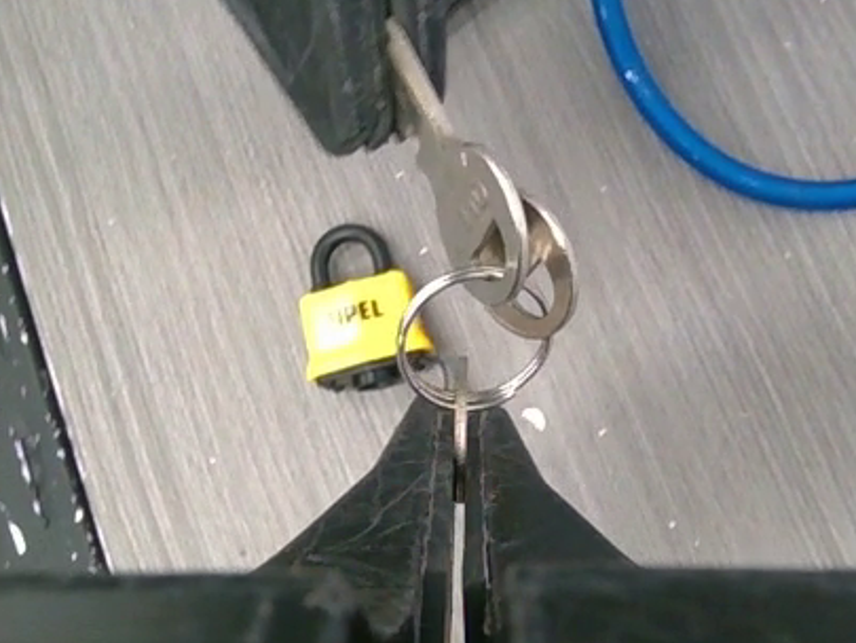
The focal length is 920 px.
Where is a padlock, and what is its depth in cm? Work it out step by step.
Pixel: (354, 309)
Edges: (300, 300), (401, 316)
Size in the image = sqrt((401 - 300)^2 + (316 - 300)^2) = 102 px
Actual size: about 4.2 cm
Distance = focal length * actual size / size in the image = 920 * 4.2 / 102 = 37.9 cm
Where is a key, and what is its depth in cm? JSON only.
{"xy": [478, 199], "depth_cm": 11.1}
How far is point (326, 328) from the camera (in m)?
0.358
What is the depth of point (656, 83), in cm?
38.0
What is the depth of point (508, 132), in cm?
38.5
